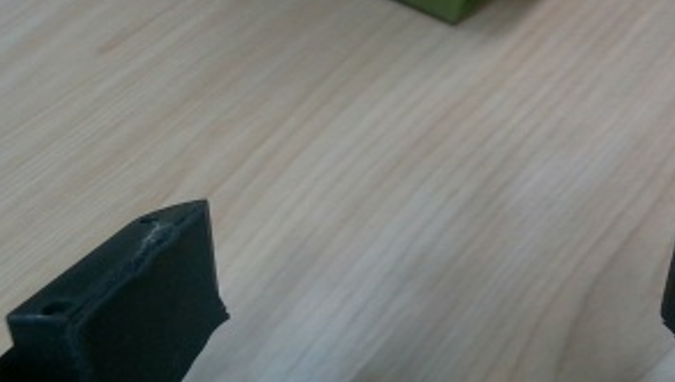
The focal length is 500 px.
What is the depth value of point [597, 341] in mm? -> 110 mm.
Distance between point [229, 47] and point [597, 341] please
Use mm. -> 169 mm.
Tell me the distance between the camera and point [162, 164]. Use mm. -> 183 mm.
From the camera, how far is point [229, 47] in mm? -> 206 mm.
Give me the depth of point [358, 54]. Use mm. -> 183 mm.
